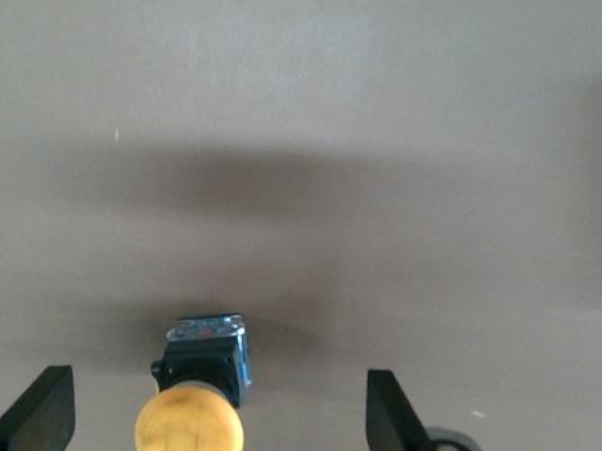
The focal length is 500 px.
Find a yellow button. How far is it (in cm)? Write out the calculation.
Pixel: (187, 429)
Opposite edges: (135, 436), (242, 436)
Apparent size = 242 - 135 = 107 px
True size ≈ 3.9 cm
Depth = focal length * true size / apparent size = 500 * 3.9 / 107 = 18.2 cm
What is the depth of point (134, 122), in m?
0.24
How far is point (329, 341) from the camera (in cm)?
25.3
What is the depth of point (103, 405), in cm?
26.2
